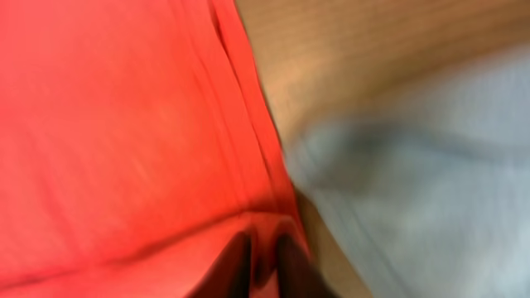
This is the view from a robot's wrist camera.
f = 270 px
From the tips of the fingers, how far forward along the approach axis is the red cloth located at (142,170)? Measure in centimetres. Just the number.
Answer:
5.2
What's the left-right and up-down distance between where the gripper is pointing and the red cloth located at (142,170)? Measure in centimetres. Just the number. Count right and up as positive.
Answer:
[-6.4, 0.1]
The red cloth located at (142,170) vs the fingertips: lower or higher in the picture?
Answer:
higher
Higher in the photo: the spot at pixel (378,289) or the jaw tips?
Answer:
the jaw tips
